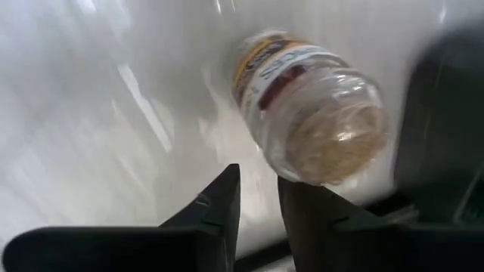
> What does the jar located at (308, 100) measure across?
Approximately 0.040 meters.
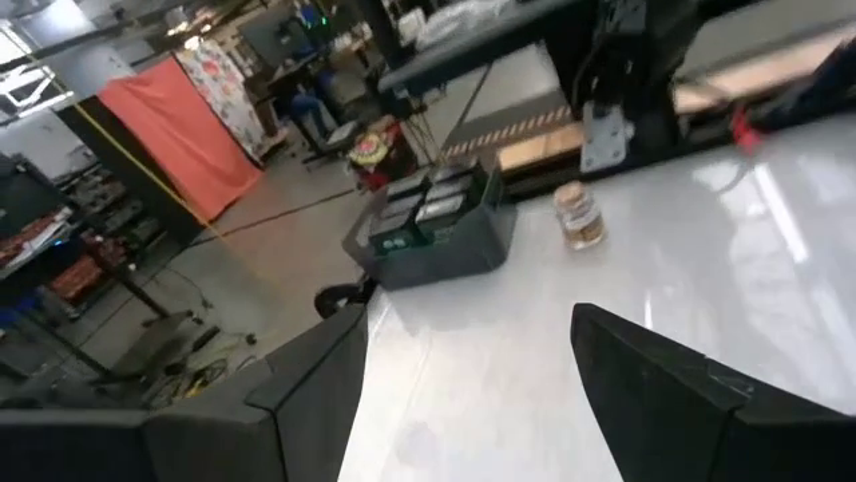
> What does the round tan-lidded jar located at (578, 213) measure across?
Approximately 0.037 meters.
